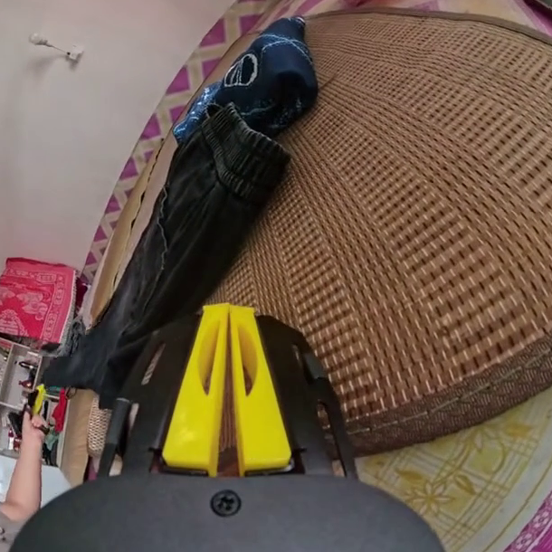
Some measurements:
(1) Let me know the depth of pixel 127,170.
Solution: ~2.19m.
(2) Let me know the depth of pixel 452,346.
Solution: ~0.13m.
(3) Let me know the depth of pixel 125,137.
Solution: ~1.94m.
(4) Let me know the depth of pixel 40,113.
Solution: ~1.44m.
(5) Let me know the depth of pixel 26,351.
Solution: ~2.35m.
(6) Let me know the depth of pixel 138,142.
Solution: ~2.02m.
